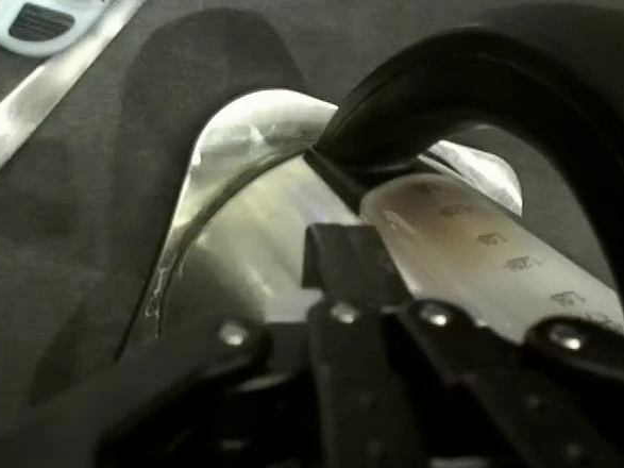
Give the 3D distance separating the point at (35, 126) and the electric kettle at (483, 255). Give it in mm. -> The Euclidean distance from the point at (35, 126) to the electric kettle at (483, 255) measures 164 millimetres.
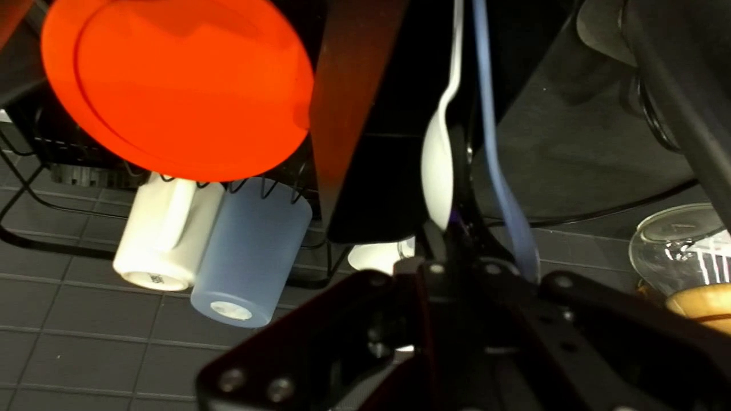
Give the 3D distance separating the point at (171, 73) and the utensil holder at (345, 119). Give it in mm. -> The Euclidean distance from the point at (171, 73) to the utensil holder at (345, 119) measures 146 millimetres.
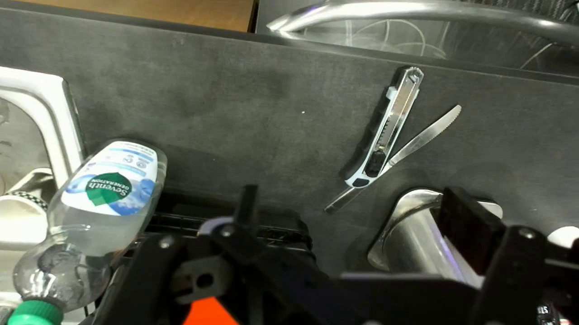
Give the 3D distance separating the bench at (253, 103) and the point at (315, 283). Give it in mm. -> The Euclidean distance from the bench at (253, 103) to the point at (315, 283) measures 313 millimetres.
